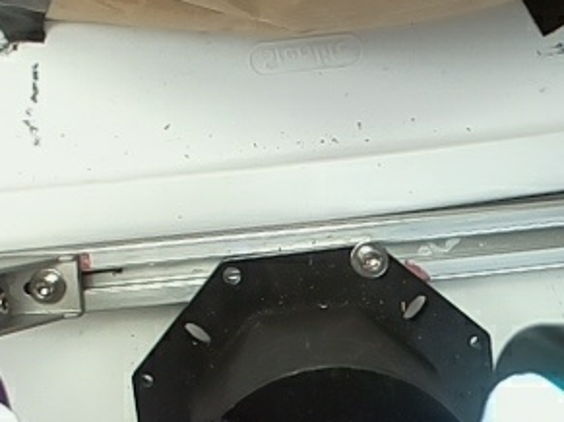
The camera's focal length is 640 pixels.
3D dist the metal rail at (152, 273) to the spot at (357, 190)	96 mm.
